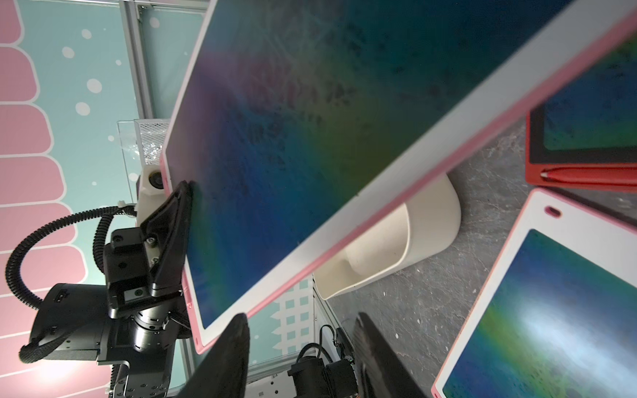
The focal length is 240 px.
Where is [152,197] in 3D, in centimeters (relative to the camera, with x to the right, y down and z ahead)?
(-17.0, -0.1, 23.8)

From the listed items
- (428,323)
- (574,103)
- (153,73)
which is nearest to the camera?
(574,103)

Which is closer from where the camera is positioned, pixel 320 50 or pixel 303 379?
pixel 320 50

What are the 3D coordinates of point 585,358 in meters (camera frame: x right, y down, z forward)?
(0.187, 0.105, 0.187)

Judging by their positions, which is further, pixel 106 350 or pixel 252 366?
pixel 252 366

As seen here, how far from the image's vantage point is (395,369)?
6.8 cm

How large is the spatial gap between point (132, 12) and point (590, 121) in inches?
29.53

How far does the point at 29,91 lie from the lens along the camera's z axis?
0.485 m

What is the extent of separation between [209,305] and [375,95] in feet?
0.558

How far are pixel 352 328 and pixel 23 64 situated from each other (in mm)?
895

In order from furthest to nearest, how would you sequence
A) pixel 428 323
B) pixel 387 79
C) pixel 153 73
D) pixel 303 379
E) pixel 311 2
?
pixel 153 73 > pixel 303 379 > pixel 428 323 > pixel 311 2 > pixel 387 79

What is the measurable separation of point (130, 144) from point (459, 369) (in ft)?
2.228

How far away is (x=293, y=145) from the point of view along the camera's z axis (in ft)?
0.372

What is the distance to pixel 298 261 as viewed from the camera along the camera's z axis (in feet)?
0.378

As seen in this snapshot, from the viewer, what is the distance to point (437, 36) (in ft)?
0.226

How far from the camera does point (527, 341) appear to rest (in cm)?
22.2

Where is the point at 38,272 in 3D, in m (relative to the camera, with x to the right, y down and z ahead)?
(-0.702, 0.172, 0.567)

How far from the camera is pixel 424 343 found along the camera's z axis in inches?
13.59

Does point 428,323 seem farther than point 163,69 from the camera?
No

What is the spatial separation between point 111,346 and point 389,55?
0.336m

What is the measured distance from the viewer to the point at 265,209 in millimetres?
130

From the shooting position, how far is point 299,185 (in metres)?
0.112

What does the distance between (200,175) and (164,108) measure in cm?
52.3
